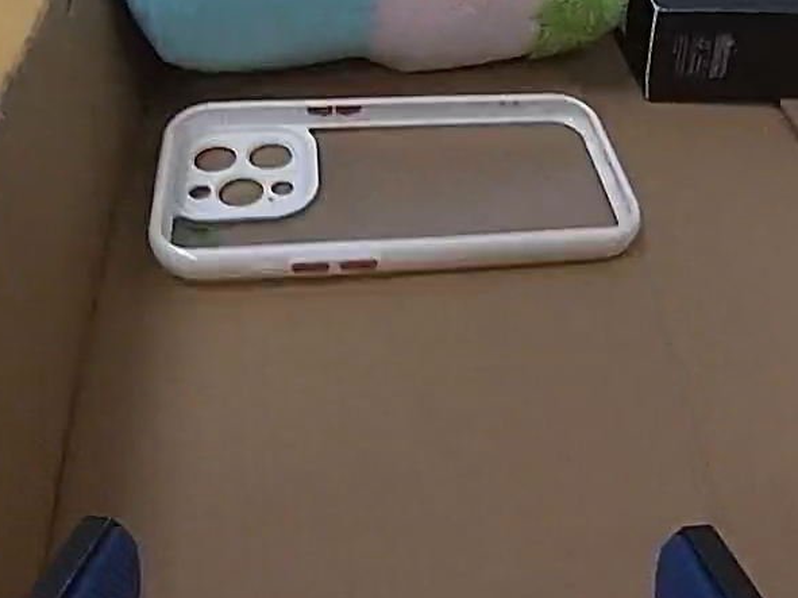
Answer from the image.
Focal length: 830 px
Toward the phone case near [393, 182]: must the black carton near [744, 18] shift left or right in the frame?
Left
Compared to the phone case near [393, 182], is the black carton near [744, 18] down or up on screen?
Up
